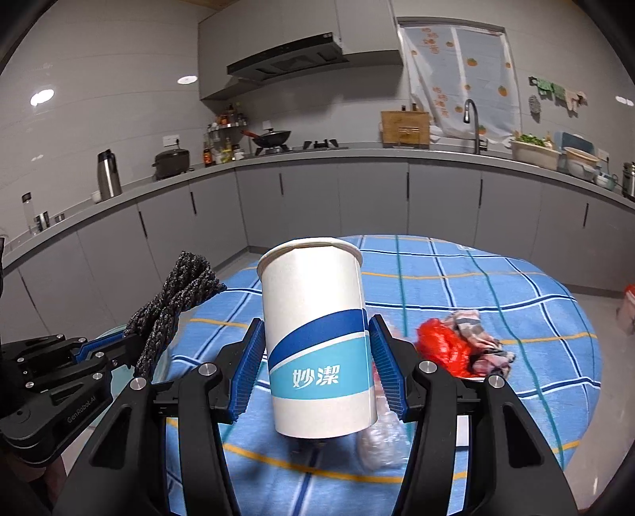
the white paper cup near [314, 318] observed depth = 10 centimeters
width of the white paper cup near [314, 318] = 5 centimeters
